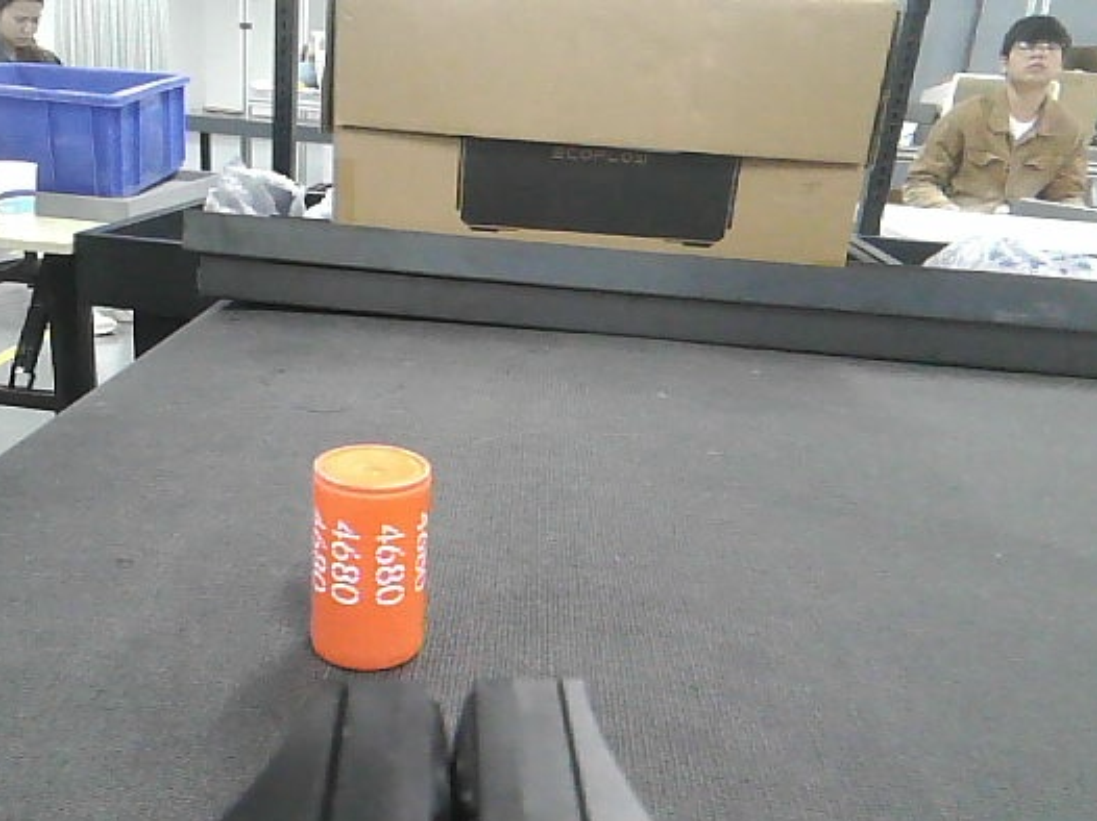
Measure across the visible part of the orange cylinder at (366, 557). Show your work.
Physical size ≈ 4.4 cm
Edges: (311, 557), (428, 557)
Size in the image = 428 - 311 = 117 px
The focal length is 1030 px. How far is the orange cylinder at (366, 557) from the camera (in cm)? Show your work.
Depth = focal length · physical size / size in the image = 1030 · 4.4 / 117 = 38.7 cm
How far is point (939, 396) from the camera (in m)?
0.801
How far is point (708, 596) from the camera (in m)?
0.473
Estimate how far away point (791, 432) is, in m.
0.701
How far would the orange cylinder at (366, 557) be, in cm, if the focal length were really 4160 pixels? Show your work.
Depth = focal length · physical size / size in the image = 4160 · 4.4 / 117 = 156.4 cm
